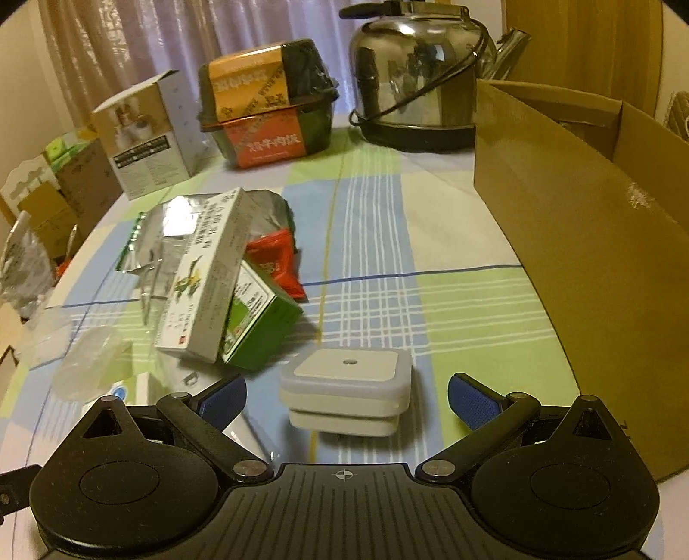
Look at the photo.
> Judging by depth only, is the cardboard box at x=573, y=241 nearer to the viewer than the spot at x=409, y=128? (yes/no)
Yes
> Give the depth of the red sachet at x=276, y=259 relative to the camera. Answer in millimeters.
266
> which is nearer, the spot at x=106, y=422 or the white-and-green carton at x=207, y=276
spot at x=106, y=422
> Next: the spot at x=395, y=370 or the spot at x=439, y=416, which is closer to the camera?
spot at x=395, y=370
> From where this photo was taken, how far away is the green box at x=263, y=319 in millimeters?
193
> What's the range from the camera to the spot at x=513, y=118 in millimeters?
193
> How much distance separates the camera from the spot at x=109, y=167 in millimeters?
982
